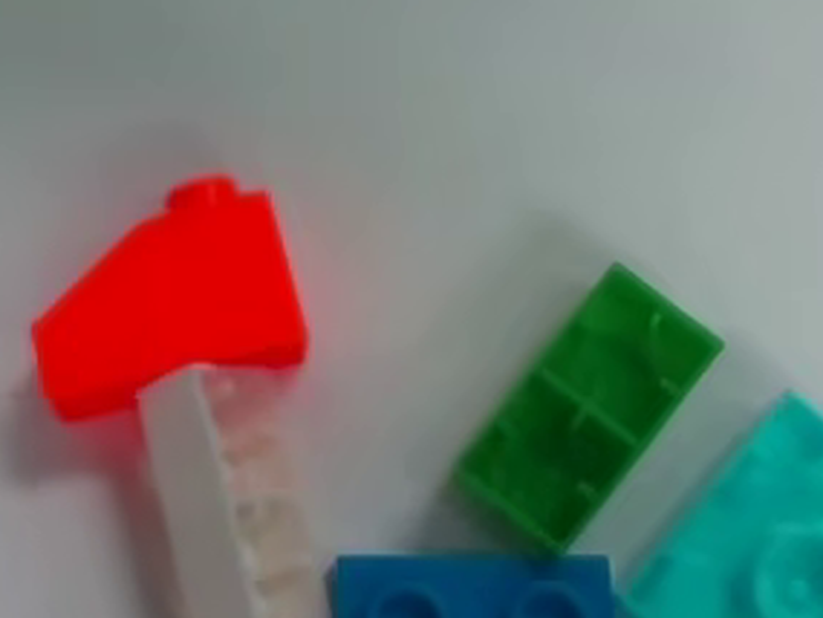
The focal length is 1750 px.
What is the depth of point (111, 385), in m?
0.203
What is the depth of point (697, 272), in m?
0.217
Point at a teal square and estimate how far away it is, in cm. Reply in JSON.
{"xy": [810, 593], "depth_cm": 19.6}
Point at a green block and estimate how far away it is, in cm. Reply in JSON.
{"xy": [616, 371], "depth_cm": 20.5}
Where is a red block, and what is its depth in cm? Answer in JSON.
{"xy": [194, 290], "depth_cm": 20.4}
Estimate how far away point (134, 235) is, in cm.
20.7
